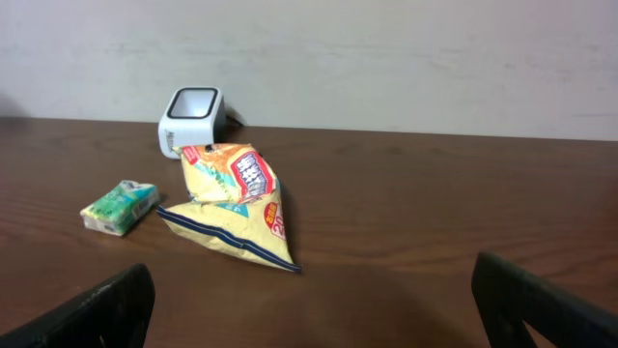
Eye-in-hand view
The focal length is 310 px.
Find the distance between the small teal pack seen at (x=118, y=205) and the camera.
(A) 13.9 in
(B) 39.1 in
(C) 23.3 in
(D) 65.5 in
(A) 13.9 in
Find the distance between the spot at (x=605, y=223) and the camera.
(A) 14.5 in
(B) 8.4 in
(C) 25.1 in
(A) 14.5 in
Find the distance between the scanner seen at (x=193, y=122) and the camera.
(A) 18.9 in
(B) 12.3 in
(A) 18.9 in
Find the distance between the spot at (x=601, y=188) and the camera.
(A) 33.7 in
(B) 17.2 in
(B) 17.2 in
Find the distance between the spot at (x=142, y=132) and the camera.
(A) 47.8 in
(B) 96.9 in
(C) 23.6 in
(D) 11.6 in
(C) 23.6 in
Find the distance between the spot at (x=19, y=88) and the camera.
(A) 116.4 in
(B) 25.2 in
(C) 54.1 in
(B) 25.2 in
